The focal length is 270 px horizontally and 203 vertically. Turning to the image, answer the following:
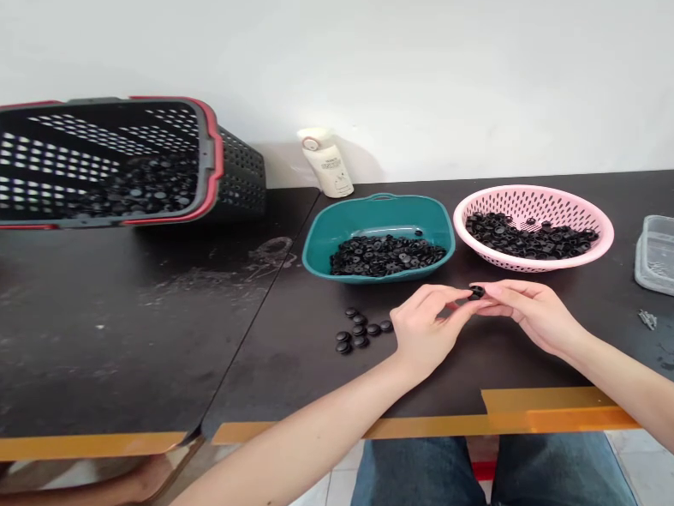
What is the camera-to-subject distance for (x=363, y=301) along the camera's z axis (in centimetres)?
43.6

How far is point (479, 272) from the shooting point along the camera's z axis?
1.439 feet

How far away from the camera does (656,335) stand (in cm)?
24.6

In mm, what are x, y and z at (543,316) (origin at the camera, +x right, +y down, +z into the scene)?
(191, 84, 219)

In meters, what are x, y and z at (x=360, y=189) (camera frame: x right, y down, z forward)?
(0.054, -0.201, 0.655)

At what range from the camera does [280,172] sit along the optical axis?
67.1cm

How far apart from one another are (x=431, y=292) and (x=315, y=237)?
239 millimetres

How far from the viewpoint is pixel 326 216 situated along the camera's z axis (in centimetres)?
48.0

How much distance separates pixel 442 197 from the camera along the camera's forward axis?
2.017ft

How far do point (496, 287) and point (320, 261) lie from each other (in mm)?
262

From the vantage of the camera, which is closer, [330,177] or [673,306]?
[673,306]

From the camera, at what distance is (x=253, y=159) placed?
59.9cm

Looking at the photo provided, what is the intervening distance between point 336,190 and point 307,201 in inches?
3.23

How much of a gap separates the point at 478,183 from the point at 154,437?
27.86 inches

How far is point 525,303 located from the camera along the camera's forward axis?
22.6cm

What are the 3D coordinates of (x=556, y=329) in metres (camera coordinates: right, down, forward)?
(0.206, 0.102, 0.218)

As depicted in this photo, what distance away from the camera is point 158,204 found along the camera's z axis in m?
0.57

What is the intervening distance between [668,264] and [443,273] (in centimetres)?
37.3

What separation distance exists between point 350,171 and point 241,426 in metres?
0.58
